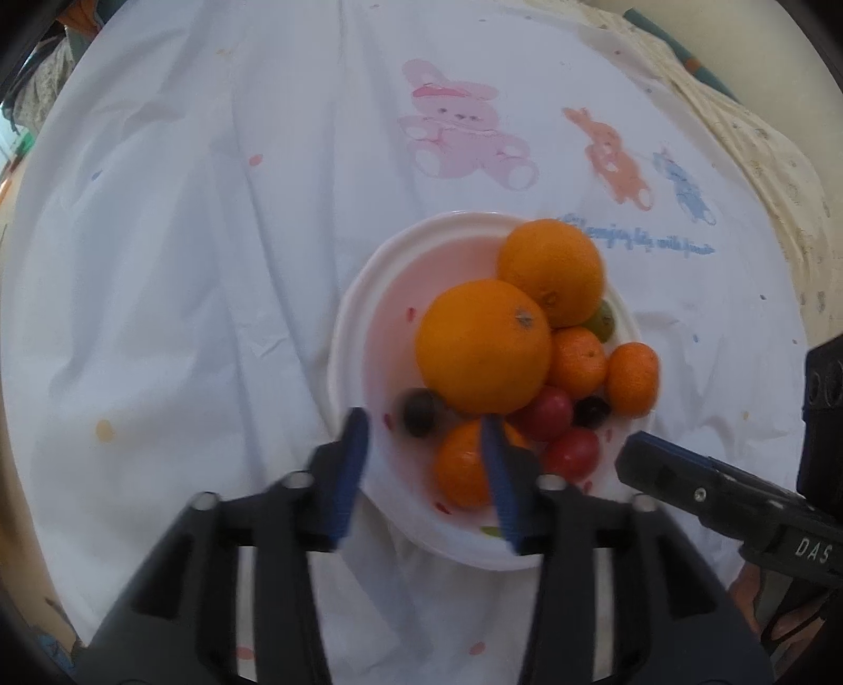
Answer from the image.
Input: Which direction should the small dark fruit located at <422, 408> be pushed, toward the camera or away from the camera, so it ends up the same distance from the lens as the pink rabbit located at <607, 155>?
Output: Away from the camera
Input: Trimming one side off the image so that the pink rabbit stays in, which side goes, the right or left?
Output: Left
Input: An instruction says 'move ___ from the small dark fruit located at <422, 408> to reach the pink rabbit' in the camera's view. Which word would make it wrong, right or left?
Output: Left
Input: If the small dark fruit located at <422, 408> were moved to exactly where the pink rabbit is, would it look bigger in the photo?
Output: No
